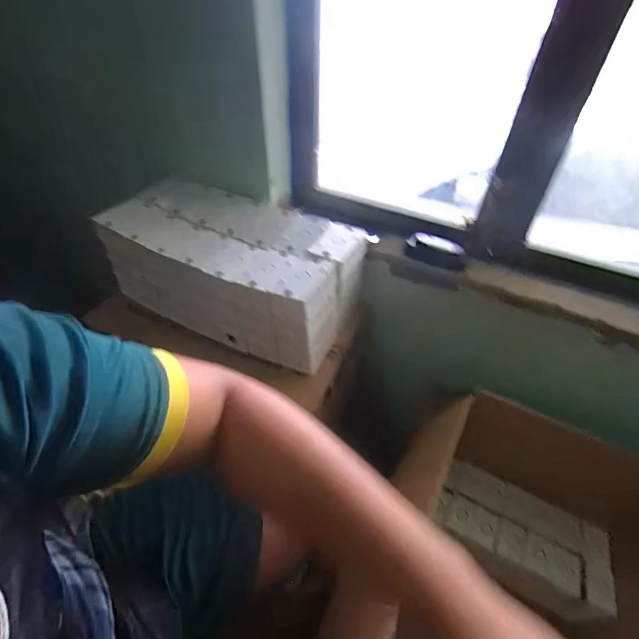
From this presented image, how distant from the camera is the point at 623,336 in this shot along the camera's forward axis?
566 millimetres

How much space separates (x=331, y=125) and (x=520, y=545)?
1069 mm

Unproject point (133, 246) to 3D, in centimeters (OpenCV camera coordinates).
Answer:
(-33.2, -13.0, 65.8)

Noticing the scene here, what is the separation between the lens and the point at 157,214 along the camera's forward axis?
2.310ft

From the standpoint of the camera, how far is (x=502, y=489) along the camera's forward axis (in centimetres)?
65.7

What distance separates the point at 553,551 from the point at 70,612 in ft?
2.153

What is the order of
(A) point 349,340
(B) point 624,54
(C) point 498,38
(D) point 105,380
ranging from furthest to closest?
(C) point 498,38, (A) point 349,340, (B) point 624,54, (D) point 105,380

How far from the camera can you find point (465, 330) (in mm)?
658

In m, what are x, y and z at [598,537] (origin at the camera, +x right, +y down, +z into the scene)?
(0.444, 0.348, 0.588)

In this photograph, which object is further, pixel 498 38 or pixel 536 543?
pixel 498 38

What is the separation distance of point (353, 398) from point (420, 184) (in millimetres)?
853

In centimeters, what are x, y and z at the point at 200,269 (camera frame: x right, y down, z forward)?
(-19.0, -8.0, 58.9)

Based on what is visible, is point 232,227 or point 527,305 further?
point 232,227

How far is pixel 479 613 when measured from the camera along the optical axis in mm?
231

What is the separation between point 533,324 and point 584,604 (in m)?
0.416

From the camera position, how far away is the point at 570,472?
1.992ft

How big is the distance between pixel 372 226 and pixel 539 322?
1.181 ft

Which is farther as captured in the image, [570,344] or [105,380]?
[570,344]

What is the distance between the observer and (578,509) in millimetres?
616

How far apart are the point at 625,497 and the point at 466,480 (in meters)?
0.228

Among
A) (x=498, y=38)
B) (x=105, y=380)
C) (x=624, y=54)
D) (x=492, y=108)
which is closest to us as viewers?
(x=105, y=380)

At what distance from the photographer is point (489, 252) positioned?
0.661 metres

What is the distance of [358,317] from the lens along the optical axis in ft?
2.342
